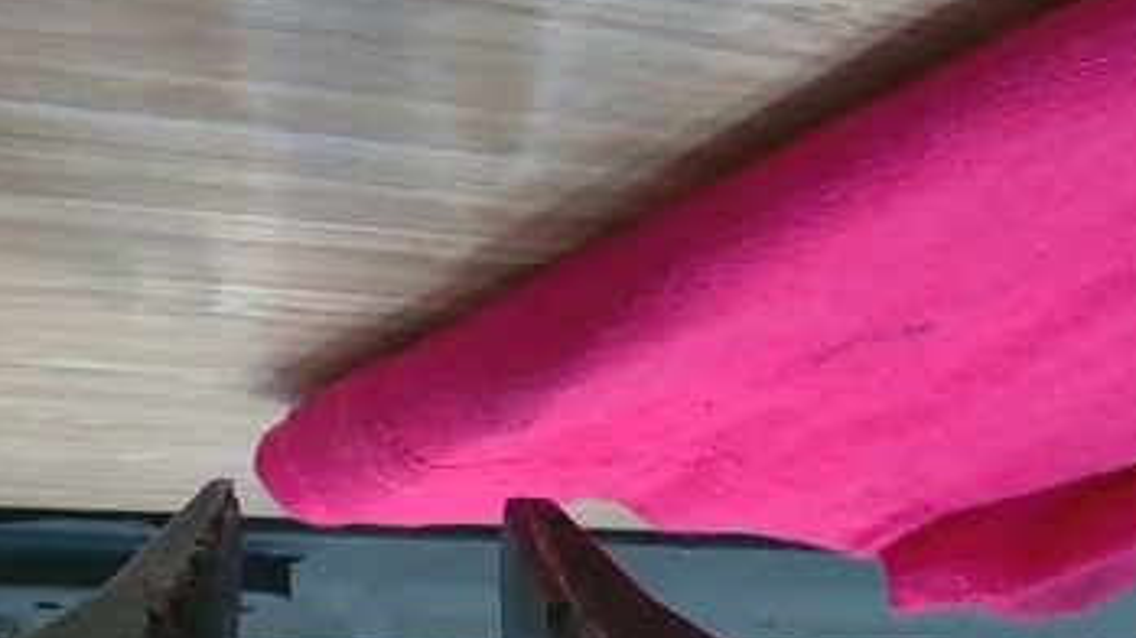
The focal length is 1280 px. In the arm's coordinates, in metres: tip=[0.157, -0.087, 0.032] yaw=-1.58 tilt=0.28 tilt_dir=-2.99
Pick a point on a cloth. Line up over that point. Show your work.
Cloth: pixel (1036, 333)
Going straight down, the gripper lands at: (369, 304)
Error right in the picture ≈ 0.086 m
Error up in the picture ≈ -0.004 m
Picture right, in the arm's axes = (cos(yaw), sin(yaw)) = (cos(-1.58), sin(-1.58)) = (-0.009, -1.000)
Picture up, in the arm's axes = (-sin(yaw), cos(yaw)) = (1.000, -0.009)
Move = error right · picture right + error up · picture up = 0.086 · (-0.009, -1.000) + (-0.004) · (1.000, -0.009) = (-0.005, -0.086) m
New position = tip + move = (0.157, -0.087) + (-0.005, -0.086) = (0.152, -0.173) m
Distance to move = √((-0.005)² + (-0.086)²) = 0.086 m
Lined up already (within 0.02 m)? 0.086 ≥ 0.02, so no
